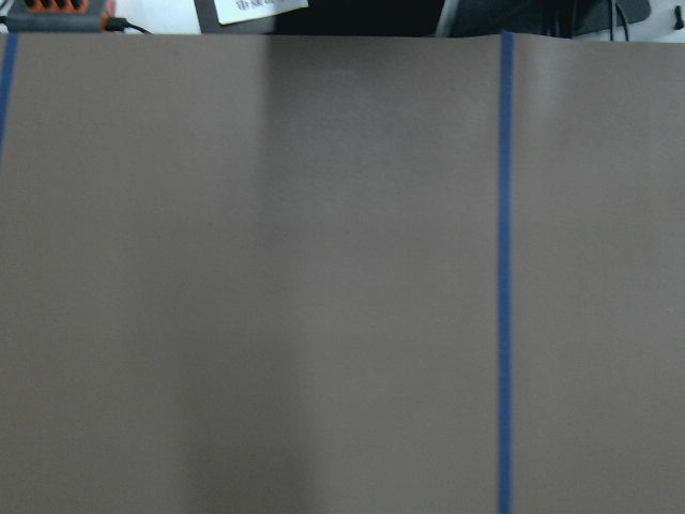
estimated depth of the spot at x=583, y=196: 39.0 cm.
the spot at x=575, y=72 distance from lens: 40.4 cm.
the spot at x=243, y=156 observed depth: 39.0 cm.
the spot at x=243, y=156–the spot at x=333, y=466 distance: 24.3 cm.
the spot at x=212, y=366 depth value: 36.8 cm.
Euclidean the spot at x=375, y=43–the spot at x=583, y=196: 20.8 cm.
3D dist the spot at x=111, y=337 to the spot at x=575, y=72: 42.1 cm.
the spot at x=375, y=43 depth estimate: 40.5 cm.
